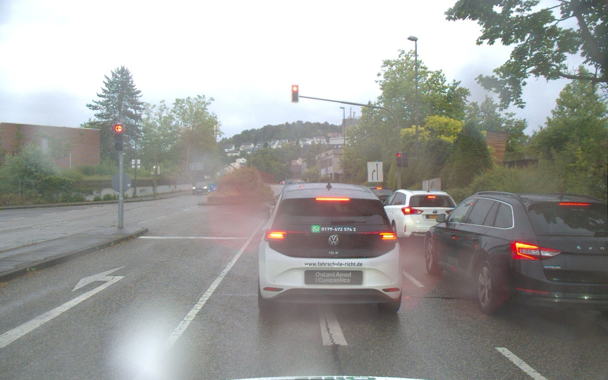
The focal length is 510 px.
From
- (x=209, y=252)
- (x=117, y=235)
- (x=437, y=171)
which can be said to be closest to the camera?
(x=209, y=252)

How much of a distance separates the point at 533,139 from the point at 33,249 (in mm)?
22258

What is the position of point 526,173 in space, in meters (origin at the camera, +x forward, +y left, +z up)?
(21.11, -8.96, 0.53)

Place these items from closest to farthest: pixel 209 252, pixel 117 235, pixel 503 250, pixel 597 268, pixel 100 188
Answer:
pixel 597 268
pixel 503 250
pixel 209 252
pixel 117 235
pixel 100 188

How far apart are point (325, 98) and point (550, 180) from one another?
13.5m

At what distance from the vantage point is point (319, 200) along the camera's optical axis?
5794 millimetres

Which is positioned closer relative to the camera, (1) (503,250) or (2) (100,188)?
(1) (503,250)

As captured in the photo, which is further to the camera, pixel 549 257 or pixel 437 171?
pixel 437 171

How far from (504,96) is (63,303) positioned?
43.9 ft

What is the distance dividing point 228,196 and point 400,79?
26.7 metres

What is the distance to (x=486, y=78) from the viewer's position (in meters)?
15.5

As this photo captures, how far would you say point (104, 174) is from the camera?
51947mm

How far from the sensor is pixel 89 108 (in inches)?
3091

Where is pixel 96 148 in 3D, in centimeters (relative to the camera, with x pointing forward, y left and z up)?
(7849, 3261, 563)

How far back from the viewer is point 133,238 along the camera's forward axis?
14.3 m

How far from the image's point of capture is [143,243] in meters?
13.2

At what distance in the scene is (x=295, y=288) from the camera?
5.75 m

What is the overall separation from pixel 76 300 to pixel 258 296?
2673mm

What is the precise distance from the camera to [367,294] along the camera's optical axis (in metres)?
5.80

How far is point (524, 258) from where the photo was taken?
562 cm

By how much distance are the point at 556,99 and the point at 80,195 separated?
43.7 m

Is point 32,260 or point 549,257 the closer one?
point 549,257

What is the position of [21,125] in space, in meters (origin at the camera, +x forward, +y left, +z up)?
(72.89, 40.96, 8.28)
